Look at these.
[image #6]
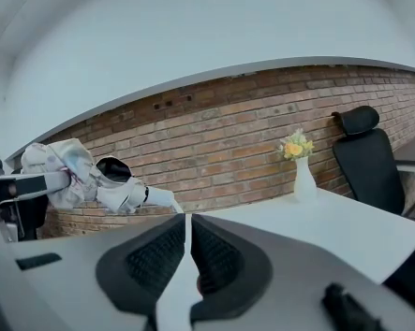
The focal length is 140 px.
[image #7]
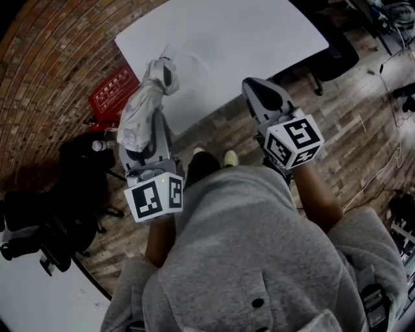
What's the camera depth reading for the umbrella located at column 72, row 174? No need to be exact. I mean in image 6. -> Somewhere near 0.16 meters.
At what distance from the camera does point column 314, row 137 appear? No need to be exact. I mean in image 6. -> About 0.72 meters from the camera.
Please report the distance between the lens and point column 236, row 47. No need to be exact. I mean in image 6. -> 0.56 meters or so.
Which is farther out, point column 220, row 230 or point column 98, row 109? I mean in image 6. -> Point column 98, row 109, by depth.
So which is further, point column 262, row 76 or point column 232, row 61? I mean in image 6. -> Point column 262, row 76.
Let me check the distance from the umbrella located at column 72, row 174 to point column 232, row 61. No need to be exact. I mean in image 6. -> Somewhere around 0.73 meters.
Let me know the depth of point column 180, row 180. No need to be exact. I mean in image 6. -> I'd estimate 0.76 meters.
